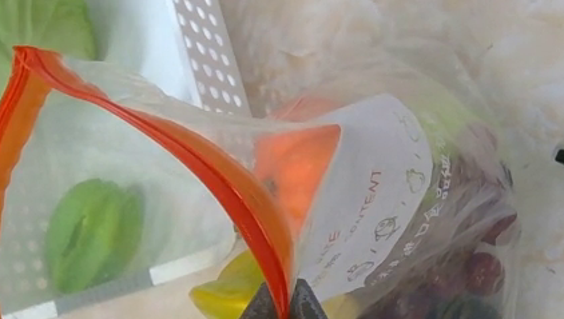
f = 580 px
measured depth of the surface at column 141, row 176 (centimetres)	43.1
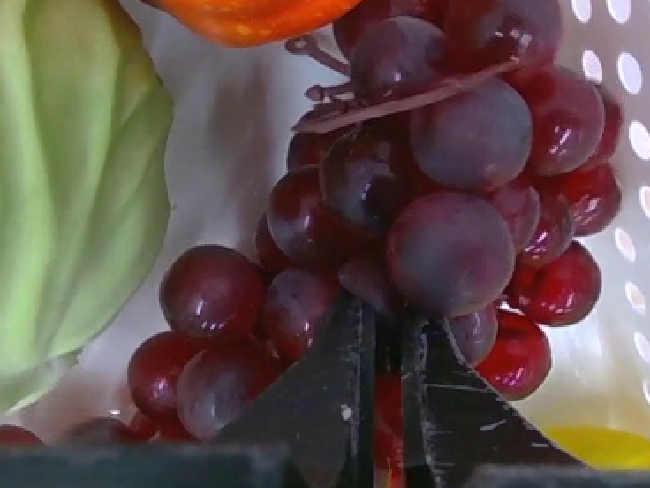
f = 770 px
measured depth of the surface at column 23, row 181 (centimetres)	10.7
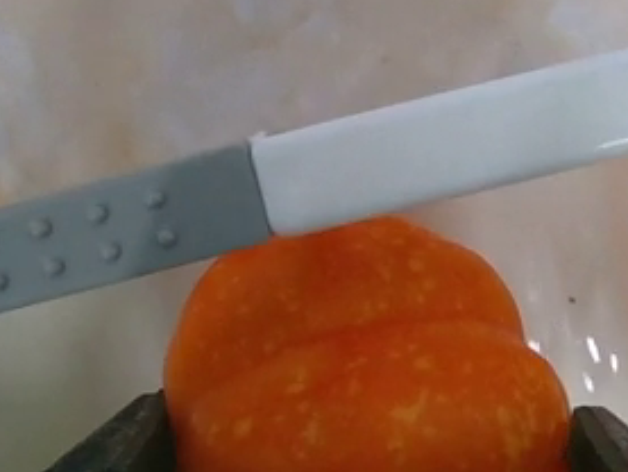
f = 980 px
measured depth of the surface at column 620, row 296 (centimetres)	18.7
